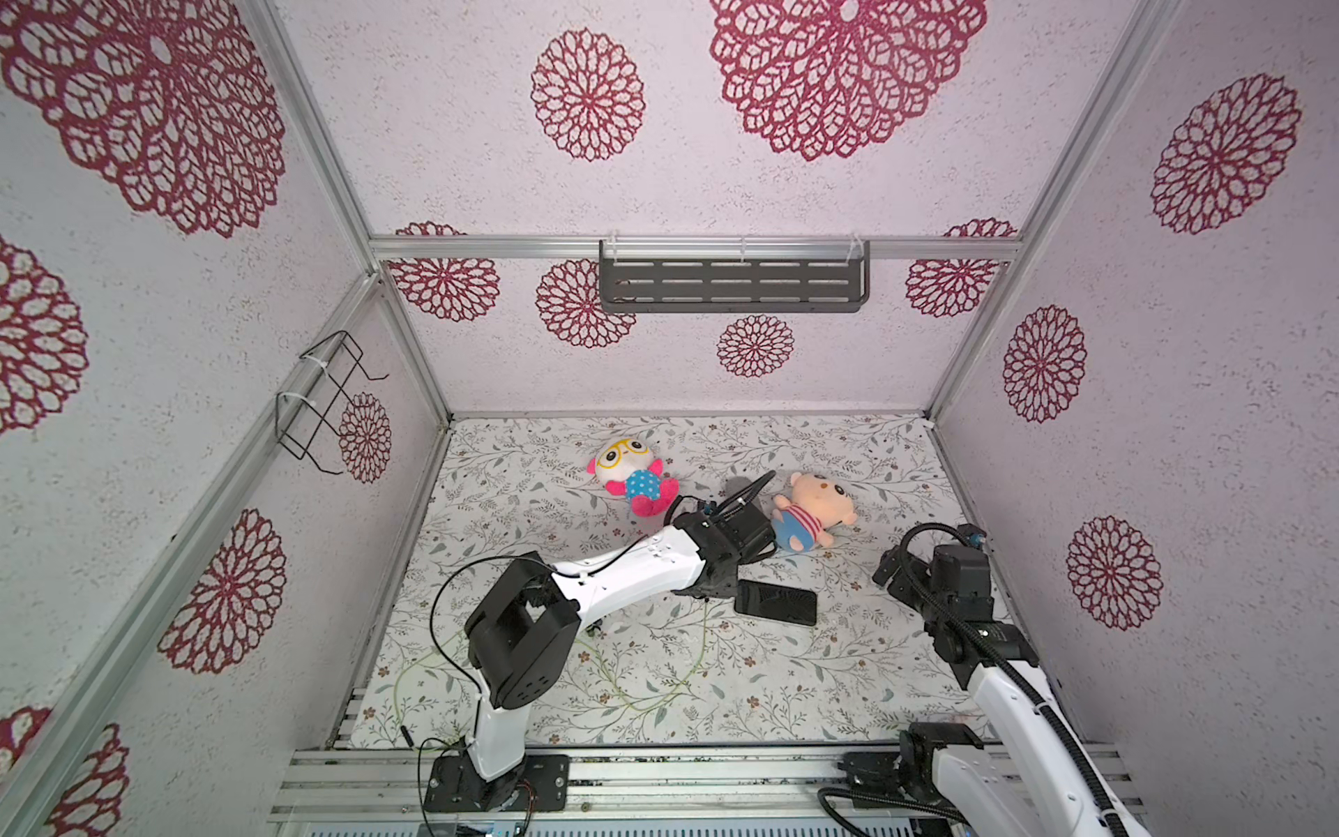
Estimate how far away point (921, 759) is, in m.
0.67
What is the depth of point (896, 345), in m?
1.15
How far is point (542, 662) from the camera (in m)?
0.47
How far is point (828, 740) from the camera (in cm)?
79.4
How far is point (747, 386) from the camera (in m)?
1.24
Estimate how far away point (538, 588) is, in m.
0.52
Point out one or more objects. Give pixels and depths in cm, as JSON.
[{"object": "aluminium base rail", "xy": [650, 787], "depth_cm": 76.6}]
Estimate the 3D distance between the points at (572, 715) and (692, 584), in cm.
37.2
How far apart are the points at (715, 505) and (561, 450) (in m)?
0.49
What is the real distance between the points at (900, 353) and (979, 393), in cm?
18.5
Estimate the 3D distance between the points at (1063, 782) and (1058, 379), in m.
0.70
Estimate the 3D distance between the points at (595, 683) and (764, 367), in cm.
75.8
